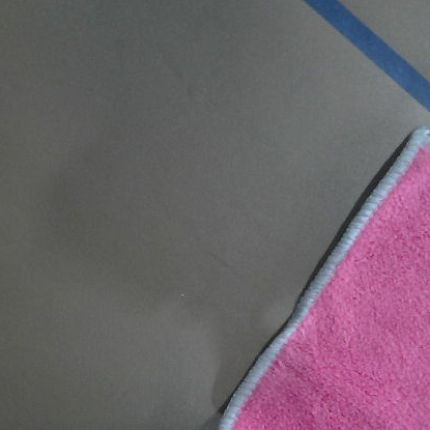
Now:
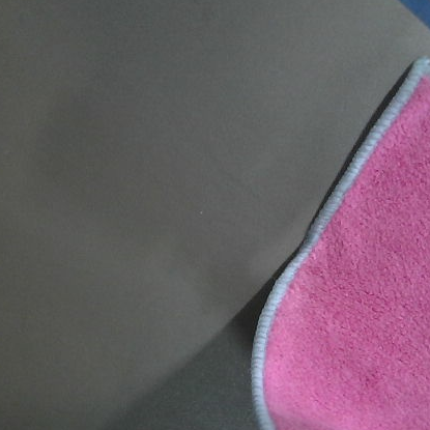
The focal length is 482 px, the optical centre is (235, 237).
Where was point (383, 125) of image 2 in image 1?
[380, 196]
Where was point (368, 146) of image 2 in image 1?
[363, 217]
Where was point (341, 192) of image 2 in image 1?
[333, 264]
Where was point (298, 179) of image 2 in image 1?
[289, 249]
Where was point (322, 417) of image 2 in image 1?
out of view
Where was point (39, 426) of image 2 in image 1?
out of view
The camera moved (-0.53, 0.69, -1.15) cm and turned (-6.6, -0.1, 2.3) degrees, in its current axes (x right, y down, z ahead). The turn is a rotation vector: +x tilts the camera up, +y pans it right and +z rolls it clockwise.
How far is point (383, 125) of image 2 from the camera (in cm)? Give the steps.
Same point in image 1: (380, 196)
Lens distortion: small
With the camera's turn undone = (380, 196) rotated by (6.6, 0.1, -2.3) degrees = (381, 133)
Parallax in y = 133 - 125 = 8 px, too small to triangulate
Estimated depth ≈ 22.5 cm
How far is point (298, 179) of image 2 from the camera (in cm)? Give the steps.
Same point in image 1: (289, 249)
Lens distortion: small
With the camera's turn undone = (289, 249) rotated by (6.6, 0.1, -2.3) degrees = (289, 191)
Parallax in y = 191 - 179 = 12 px
Pixels from centre = 191 - 237 = -46 px
Depth = (focal length · move down - pixels from centre · move ahead) / parallax = (482 · 0.69 - (-46) · (-1.15)) / 12 = (332.58 - 52.9) / 12 = 279.68 / 12 = 23.3 cm
